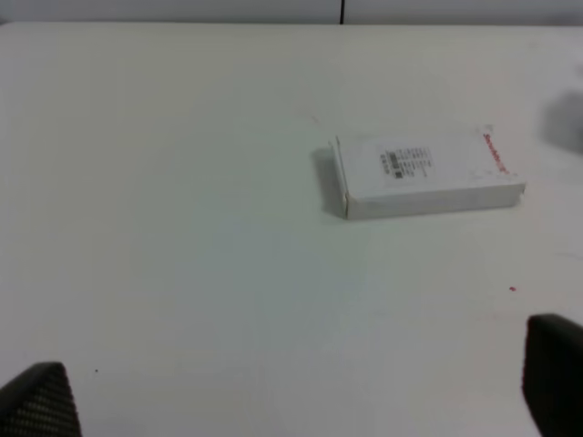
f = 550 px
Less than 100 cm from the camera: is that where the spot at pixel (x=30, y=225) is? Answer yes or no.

yes

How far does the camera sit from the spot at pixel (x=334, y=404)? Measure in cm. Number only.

34.9

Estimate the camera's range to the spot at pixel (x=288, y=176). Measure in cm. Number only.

48.4

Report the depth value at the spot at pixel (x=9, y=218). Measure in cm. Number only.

43.9

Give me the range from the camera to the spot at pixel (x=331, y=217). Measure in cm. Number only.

45.4

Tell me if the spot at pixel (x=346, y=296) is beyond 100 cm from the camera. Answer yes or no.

no

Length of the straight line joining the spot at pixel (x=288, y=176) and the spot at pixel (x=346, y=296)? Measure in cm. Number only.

13.2

